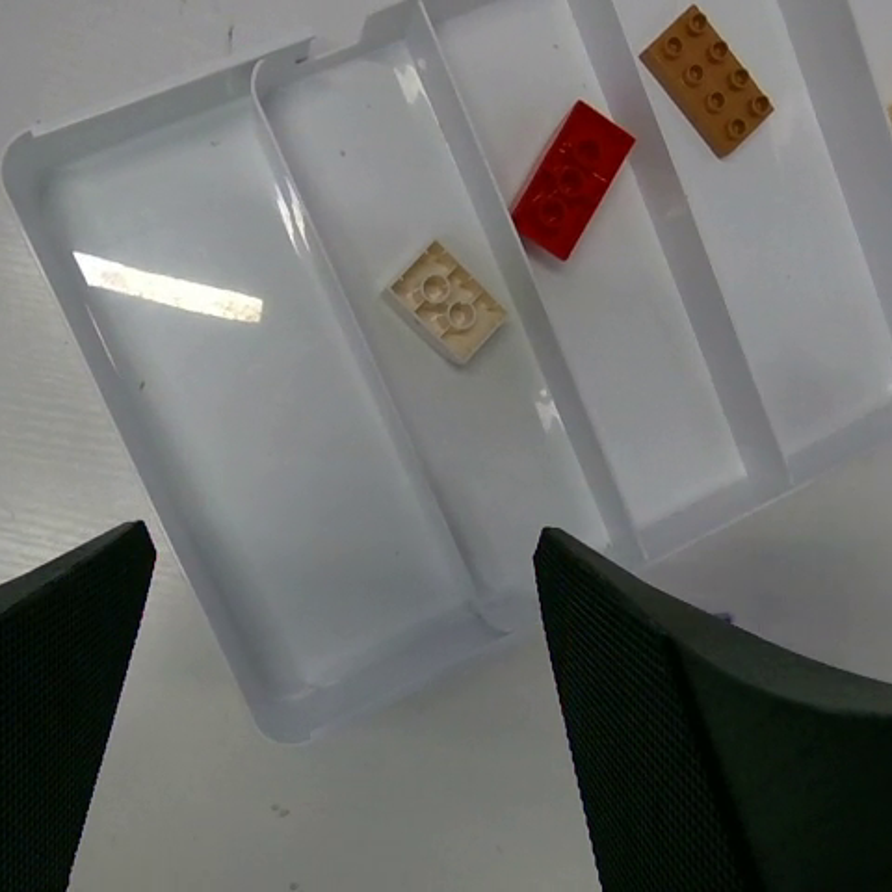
Give me the direct distance from the tan lego at <692, 60> to the red lego at <577, 171>. I need it in cm. Use a full sentence.

The vector from the tan lego at <692, 60> to the red lego at <577, 171> has a length of 8.3 cm.

What's the red lego at <577, 171>'s width in cm? Use a full sentence.

For the red lego at <577, 171>, the width is 3.3 cm.

From this vantage point, how far off is the red lego at <577, 171> in cm? Use a full sentence.

The red lego at <577, 171> lies at roughly 32.1 cm from the camera.

How long does the red lego at <577, 171> measure from end to end in cm? Use a full sentence.

In real life, the red lego at <577, 171> is about 6.2 cm long.

